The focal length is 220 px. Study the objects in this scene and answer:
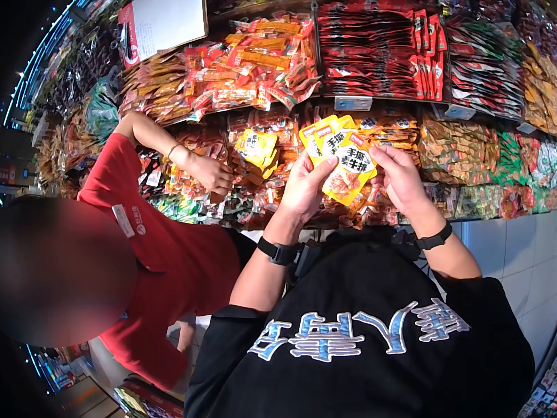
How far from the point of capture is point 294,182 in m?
0.336

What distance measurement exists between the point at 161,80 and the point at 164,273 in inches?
18.26

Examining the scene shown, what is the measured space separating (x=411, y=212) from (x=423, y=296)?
0.471ft

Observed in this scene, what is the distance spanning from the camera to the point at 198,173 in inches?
19.29

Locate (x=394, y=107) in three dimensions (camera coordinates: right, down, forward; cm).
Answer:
(33.7, -31.0, 52.1)

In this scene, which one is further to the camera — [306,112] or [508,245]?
[508,245]

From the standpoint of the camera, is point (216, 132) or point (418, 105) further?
point (216, 132)

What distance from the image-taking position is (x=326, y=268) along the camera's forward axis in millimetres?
360

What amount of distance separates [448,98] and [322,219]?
2.050ft

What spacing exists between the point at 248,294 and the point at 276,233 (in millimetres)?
123

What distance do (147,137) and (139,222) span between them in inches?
8.06

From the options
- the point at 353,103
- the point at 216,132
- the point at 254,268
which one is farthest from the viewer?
the point at 216,132

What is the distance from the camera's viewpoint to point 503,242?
1246mm

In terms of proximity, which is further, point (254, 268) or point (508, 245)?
point (508, 245)

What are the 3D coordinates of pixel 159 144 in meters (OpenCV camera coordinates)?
(-0.299, -0.155, 0.454)

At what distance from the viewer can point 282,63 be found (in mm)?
383

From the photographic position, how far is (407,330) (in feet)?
0.597

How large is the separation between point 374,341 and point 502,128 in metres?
0.827

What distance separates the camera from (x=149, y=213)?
46.7 centimetres

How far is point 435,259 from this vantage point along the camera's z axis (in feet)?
0.994

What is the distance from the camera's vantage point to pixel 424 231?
303mm

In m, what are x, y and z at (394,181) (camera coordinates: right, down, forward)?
(0.181, -0.043, 0.300)

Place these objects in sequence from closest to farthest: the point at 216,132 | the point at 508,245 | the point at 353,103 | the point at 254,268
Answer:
the point at 254,268 → the point at 353,103 → the point at 216,132 → the point at 508,245
